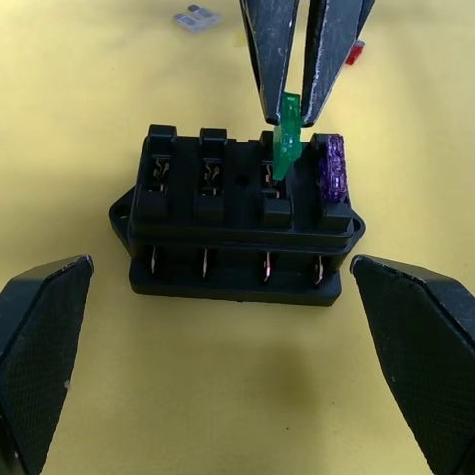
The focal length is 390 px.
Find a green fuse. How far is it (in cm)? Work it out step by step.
Position in the image: (287, 138)
Edge pixels: (286, 174), (288, 93)
Span in the image = sqrt((288 - 286)**2 + (174 - 93)**2) = 81 px
Real span ~ 2.0 cm
Distance = focal length * real span / span in the image = 390 * 2.0 / 81 = 9.6 cm
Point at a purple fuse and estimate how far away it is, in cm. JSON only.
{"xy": [331, 168], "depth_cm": 10.2}
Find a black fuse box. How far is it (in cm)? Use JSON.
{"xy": [239, 214], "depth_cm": 10.5}
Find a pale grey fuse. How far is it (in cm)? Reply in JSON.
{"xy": [195, 17], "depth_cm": 18.8}
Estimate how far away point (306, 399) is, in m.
0.102
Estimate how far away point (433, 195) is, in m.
0.133
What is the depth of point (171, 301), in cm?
11.9
